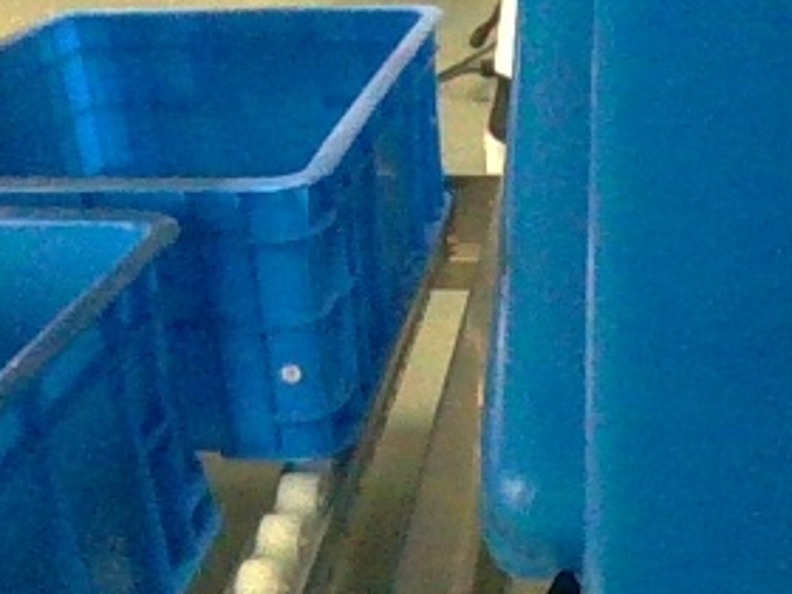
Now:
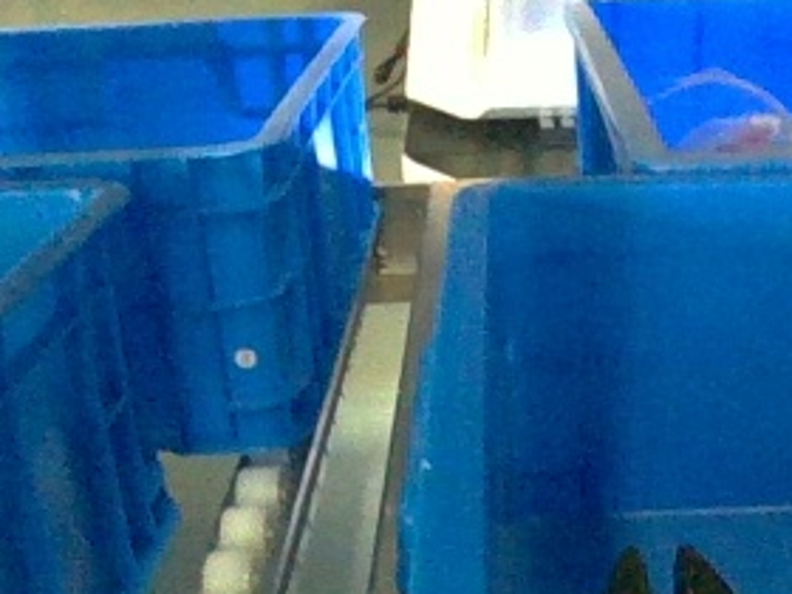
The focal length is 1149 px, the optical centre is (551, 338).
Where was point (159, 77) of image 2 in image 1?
[244, 63]
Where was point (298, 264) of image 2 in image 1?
[345, 285]
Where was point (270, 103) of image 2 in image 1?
[348, 92]
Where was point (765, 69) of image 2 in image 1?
out of view
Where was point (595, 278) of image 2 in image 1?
hidden
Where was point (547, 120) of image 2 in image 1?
hidden
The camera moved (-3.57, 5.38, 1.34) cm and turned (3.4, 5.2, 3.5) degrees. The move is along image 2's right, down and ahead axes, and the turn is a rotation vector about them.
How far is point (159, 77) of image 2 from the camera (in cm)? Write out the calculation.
In image 1: (244, 63)
Lens distortion: small
Without the rotation = (244, 63) rotated by (-3.4, -5.2, -3.5) degrees = (119, 150)
Parallax in y = 150 - 77 = 73 px
Pixels from centre = 150 - 338 = -188 px
Depth = (focal length × move down - pixels from centre × move ahead) / parallax = (1149 × 5.38 - (-188) × 1.34) / 73 = (6181.62 - (-251.92)) / 73 = 6433.54 / 73 = 88.1 cm
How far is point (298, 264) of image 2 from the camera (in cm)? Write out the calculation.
In image 1: (345, 285)
Lens distortion: small
Without the rotation = (345, 285) rotated by (-3.4, -5.2, -3.5) degrees = (235, 369)
Parallax in y = 369 - 264 = 105 px
Pixels from centre = 369 - 338 = 31 px
Depth = (focal length × move down - pixels from centre × move ahead) / parallax = (1149 × 5.38 - 31 × 1.34) / 105 = (6181.62 - 41.54) / 105 = 6140.08 / 105 = 58.5 cm
